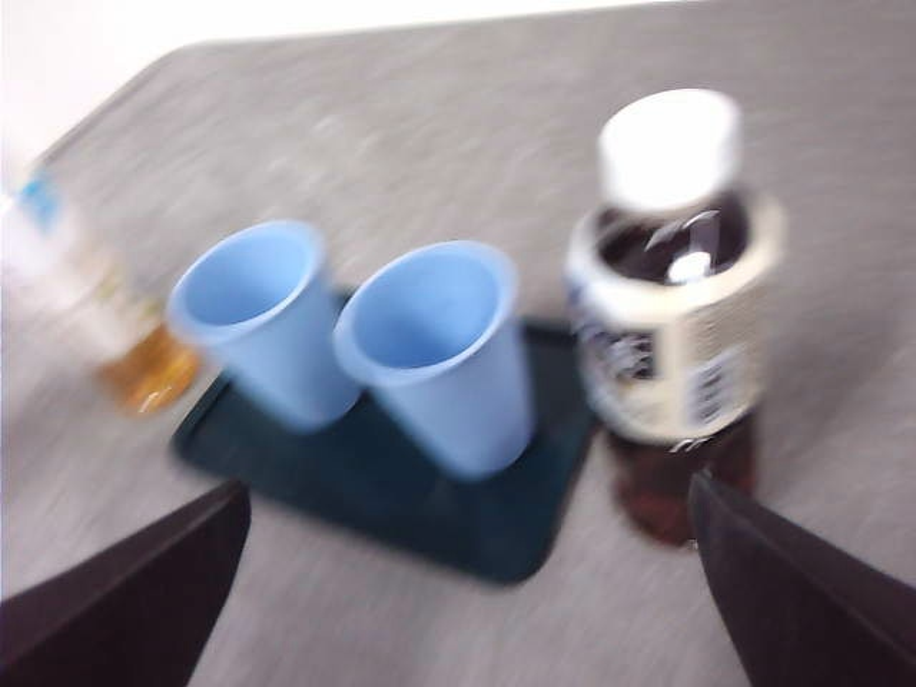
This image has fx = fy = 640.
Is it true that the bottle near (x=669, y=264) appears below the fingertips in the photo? no
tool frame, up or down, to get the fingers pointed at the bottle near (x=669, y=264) up
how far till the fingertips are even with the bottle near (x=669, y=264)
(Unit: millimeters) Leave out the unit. 79
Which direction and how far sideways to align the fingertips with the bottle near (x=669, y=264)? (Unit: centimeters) right by 5.7
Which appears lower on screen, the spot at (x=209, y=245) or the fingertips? the fingertips
